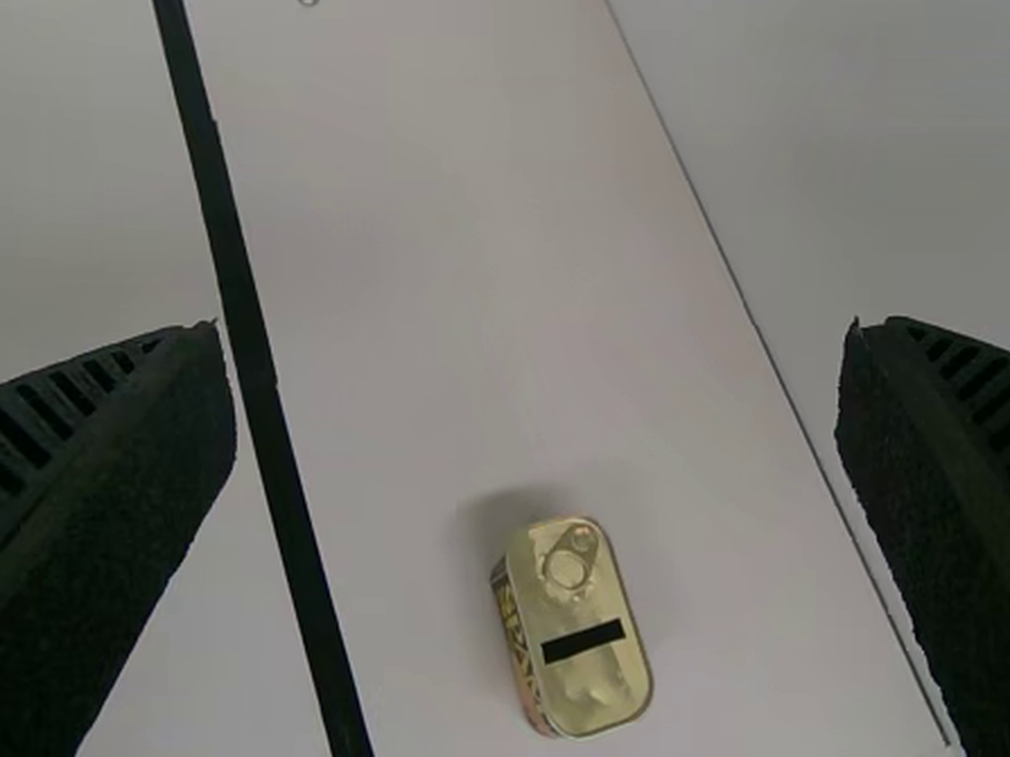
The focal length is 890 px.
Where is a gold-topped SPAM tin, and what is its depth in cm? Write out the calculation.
Pixel: (581, 667)
Edges: (535, 524), (600, 731)
Size in the image = sqrt((600 - 535)^2 + (731 - 524)^2) = 217 px
True size ≈ 10.0 cm
Distance from the camera = focal length * true size / size in the image = 890 * 10.0 / 217 = 41.0 cm
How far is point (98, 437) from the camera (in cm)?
8.8
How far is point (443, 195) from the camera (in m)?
0.573
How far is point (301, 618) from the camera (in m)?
0.437
